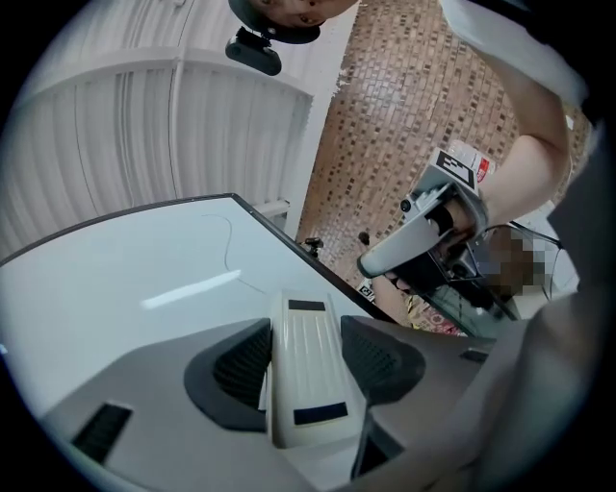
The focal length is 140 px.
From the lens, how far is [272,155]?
69.82 inches

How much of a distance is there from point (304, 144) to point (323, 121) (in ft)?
1.299

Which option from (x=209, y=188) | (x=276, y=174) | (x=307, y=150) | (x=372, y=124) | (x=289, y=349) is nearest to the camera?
(x=289, y=349)

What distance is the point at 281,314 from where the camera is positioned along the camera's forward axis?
10.1cm

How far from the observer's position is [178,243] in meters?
0.185

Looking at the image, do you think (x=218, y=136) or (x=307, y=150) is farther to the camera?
(x=307, y=150)

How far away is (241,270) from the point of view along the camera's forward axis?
0.186 metres

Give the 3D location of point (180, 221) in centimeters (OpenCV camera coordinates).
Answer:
(-24.5, -4.1, 22.2)

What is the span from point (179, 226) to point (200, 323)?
0.598ft

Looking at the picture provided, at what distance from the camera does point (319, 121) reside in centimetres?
142.9

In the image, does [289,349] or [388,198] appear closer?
[289,349]

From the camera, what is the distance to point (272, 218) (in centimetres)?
249.8

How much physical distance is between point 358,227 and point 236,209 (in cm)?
155.5

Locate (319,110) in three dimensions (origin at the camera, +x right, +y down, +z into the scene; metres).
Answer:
(0.122, -1.573, 1.364)

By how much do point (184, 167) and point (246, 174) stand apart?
0.761 metres

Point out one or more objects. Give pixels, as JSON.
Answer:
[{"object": "white eraser", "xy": [306, 380]}]

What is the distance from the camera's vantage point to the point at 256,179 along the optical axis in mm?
1836

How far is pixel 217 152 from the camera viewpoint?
1.224 m
